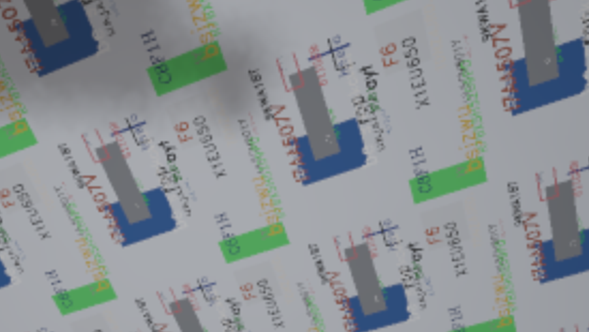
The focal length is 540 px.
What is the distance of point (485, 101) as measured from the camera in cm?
20.7

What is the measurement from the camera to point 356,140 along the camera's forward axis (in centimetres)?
20.3

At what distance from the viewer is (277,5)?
0.18 meters

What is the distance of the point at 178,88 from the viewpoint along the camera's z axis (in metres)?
0.18

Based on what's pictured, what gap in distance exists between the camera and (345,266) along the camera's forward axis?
0.731 feet
